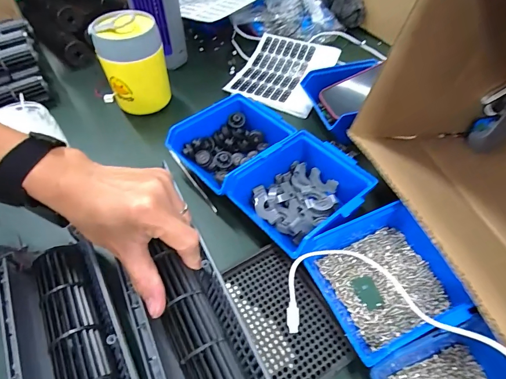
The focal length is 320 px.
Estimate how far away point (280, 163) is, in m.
0.353
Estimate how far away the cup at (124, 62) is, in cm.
50.0
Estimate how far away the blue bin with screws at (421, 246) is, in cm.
31.9
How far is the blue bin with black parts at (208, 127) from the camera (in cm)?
43.5
